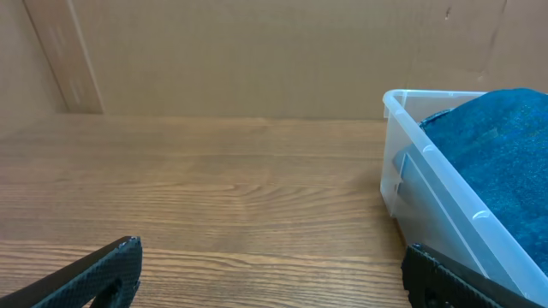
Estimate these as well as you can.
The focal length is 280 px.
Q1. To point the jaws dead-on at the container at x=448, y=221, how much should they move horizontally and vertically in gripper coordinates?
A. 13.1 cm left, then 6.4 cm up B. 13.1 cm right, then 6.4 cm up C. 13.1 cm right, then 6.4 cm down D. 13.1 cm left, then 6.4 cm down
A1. C. 13.1 cm right, then 6.4 cm down

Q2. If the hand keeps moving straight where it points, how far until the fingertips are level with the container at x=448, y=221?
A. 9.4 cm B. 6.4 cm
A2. A. 9.4 cm

